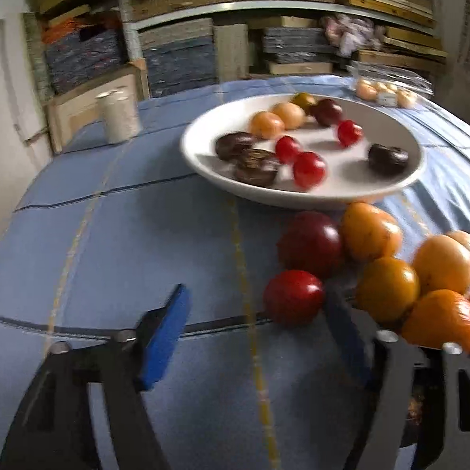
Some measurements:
Along the viewing direction, how far away is the small red fruit, in centimeters?
11.0
How wide must the gripper open to fit around the small red fruit, in centimeters?
2.9
